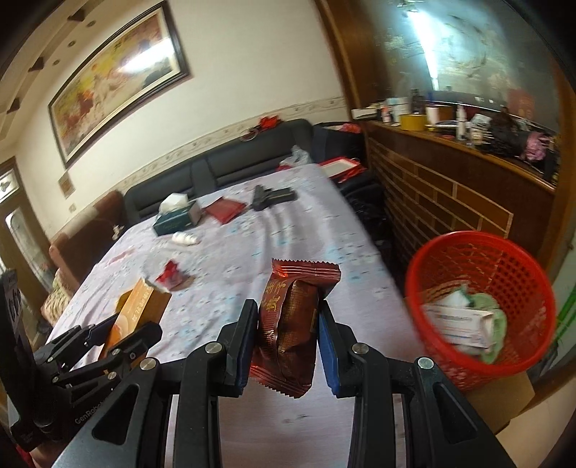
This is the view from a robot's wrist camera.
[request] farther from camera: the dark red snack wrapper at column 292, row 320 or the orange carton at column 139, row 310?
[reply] orange carton
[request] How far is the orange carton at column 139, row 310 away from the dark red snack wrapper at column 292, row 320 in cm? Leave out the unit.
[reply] 13
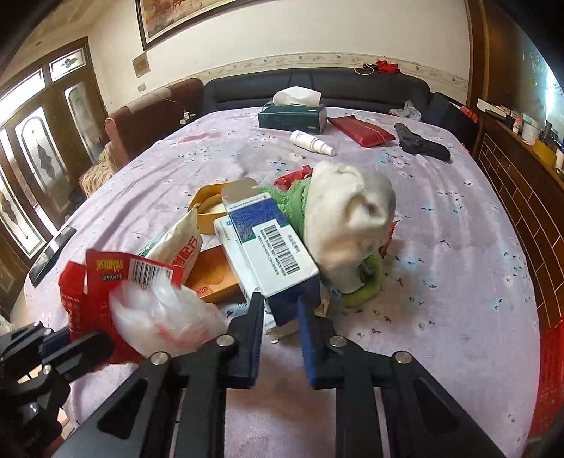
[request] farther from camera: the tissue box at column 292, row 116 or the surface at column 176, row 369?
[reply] tissue box at column 292, row 116
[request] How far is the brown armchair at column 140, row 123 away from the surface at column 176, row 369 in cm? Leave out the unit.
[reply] 181
